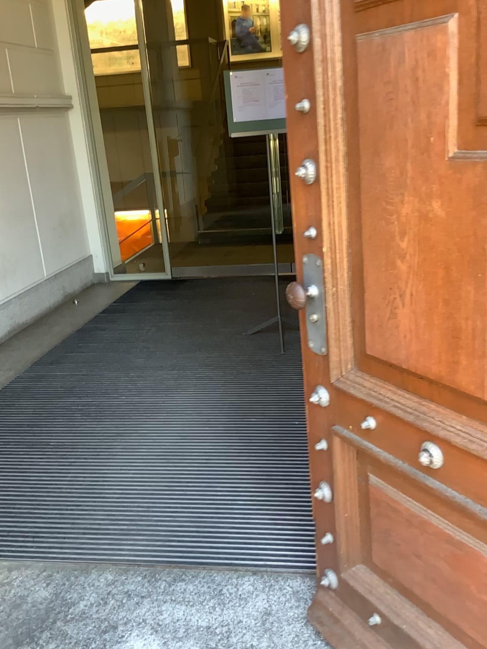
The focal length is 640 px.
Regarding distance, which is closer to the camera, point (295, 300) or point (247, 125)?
point (295, 300)

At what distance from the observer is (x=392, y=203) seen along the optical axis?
1.34 m

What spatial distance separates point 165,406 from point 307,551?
1.47 meters

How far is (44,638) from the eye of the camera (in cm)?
203

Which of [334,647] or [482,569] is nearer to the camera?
[482,569]

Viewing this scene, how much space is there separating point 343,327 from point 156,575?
1218mm

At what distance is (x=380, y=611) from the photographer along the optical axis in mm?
1750

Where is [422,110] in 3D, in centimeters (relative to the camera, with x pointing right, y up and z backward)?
(34, 41, -121)

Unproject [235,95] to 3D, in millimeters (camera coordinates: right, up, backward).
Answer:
(-55, 1474, -4061)

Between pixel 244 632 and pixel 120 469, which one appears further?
pixel 120 469

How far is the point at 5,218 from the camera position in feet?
16.1

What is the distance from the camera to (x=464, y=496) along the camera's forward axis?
137 cm

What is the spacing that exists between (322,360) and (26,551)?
1.47 meters

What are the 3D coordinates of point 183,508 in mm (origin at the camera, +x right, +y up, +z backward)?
(-242, -746, -2628)

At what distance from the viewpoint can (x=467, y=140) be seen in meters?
1.14

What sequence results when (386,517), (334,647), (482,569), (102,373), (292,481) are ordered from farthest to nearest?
(102,373)
(292,481)
(334,647)
(386,517)
(482,569)

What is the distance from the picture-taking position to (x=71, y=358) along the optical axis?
440cm

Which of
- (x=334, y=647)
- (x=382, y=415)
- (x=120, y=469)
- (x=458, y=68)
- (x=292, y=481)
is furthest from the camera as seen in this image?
(x=120, y=469)

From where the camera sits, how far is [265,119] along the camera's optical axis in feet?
13.5

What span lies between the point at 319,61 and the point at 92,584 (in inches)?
72.3

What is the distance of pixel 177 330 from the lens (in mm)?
4716

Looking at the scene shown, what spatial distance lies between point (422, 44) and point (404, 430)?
32.8 inches

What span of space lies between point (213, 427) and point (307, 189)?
1947mm
